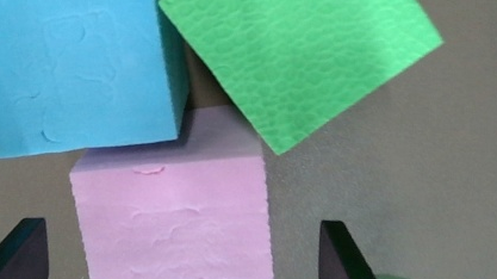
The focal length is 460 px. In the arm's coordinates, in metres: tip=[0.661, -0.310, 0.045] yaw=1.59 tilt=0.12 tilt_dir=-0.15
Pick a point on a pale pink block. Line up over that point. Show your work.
Pale pink block: pixel (175, 218)
Spot straight below the gripper: (183, 246)
Error right in the picture ~ -0.001 m
Error up in the picture ~ 0.016 m
Picture right, in the arm's axes = (cos(yaw), sin(yaw)) = (cos(1.59), sin(1.59)) = (-0.019, 1.000)
Picture up, in the arm's axes = (-sin(yaw), cos(yaw)) = (-1.000, -0.019)
Move = error right * picture right + error up * picture up = -0.001 * (-0.019, 1.000) + 0.016 * (-1.000, -0.019) = (-0.016, -0.001) m
Goal = tip + move = (0.661, -0.310) + (-0.016, -0.001) = (0.645, -0.311) m
Length of the move = sqrt((-0.016)**2 + (-0.001)**2) = 0.016 m
Lined up already (within 0.02 m)? 0.016 < 0.02, so yes
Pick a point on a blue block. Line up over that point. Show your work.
Blue block: pixel (74, 51)
Spot straight below the gripper: (183, 246)
Error right in the picture ~ -0.030 m
Error up in the picture ~ 0.073 m
Picture right, in the arm's axes = (cos(yaw), sin(yaw)) = (cos(1.59), sin(1.59)) = (-0.019, 1.000)
Picture up, in the arm's axes = (-sin(yaw), cos(yaw)) = (-1.000, -0.019)
Move = error right * picture right + error up * picture up = -0.030 * (-0.019, 1.000) + 0.073 * (-1.000, -0.019) = (-0.072, -0.031) m
Goal = tip + move = (0.661, -0.310) + (-0.072, -0.031) = (0.589, -0.341) m
Length of the move = sqrt((-0.072)**2 + (-0.031)**2) = 0.078 m
Lined up already (within 0.02 m)? 0.078 >= 0.02, so no
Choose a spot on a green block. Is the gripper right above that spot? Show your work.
Green block: pixel (302, 18)
Spot straight below the gripper: (183, 246)
Error right in the picture ~ 0.039 m
Error up in the picture ~ 0.081 m
Picture right, in the arm's axes = (cos(yaw), sin(yaw)) = (cos(1.59), sin(1.59)) = (-0.019, 1.000)
Picture up, in the arm's axes = (-sin(yaw), cos(yaw)) = (-1.000, -0.019)
Move = error right * picture right + error up * picture up = 0.039 * (-0.019, 1.000) + 0.081 * (-1.000, -0.019) = (-0.082, 0.037) m
Goal = tip + move = (0.661, -0.310) + (-0.082, 0.037) = (0.579, -0.273) m
Length of the move = sqrt((-0.082)**2 + 0.037**2) = 0.090 m
Lined up (within 0.02 m)? 0.090 >= 0.02, so no
